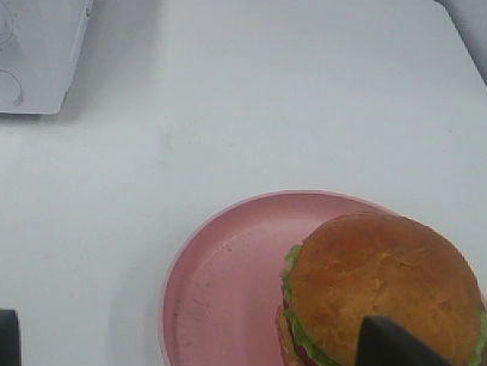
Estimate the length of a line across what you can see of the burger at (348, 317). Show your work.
Real size ≈ 11.1 cm
Edge pixels: (280, 341), (474, 274)
Size in the image = √((474 - 280)² + (341 - 274)²) = 205 px
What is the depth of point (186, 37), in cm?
63.3
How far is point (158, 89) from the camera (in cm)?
57.3
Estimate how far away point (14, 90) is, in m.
0.503
